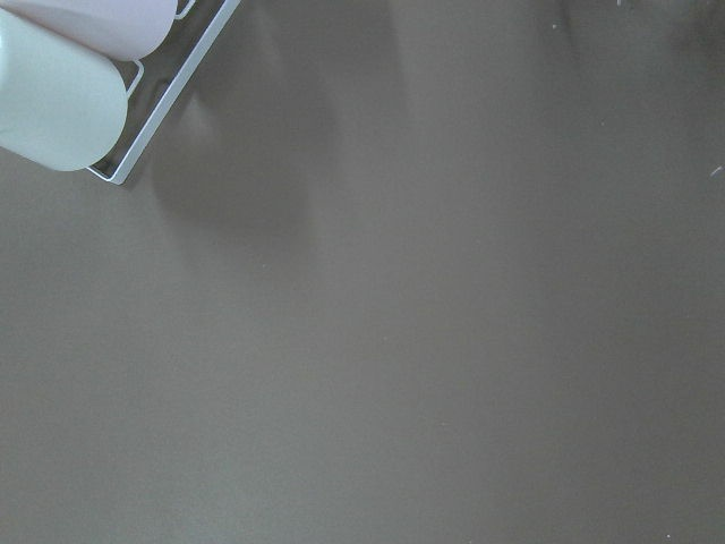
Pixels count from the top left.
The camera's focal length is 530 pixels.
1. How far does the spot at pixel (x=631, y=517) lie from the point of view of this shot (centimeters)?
Estimated at 36.0 cm.
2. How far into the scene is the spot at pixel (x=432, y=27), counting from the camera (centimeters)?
Maybe 37.9 cm.
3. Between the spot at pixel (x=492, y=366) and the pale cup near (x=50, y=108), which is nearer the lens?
The pale cup near (x=50, y=108).
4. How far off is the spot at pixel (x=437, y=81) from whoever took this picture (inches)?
The camera is 14.9 in from the spot at pixel (x=437, y=81).
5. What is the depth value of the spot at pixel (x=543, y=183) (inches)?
Maybe 14.5 in.
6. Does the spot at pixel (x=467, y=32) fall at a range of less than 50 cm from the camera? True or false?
true
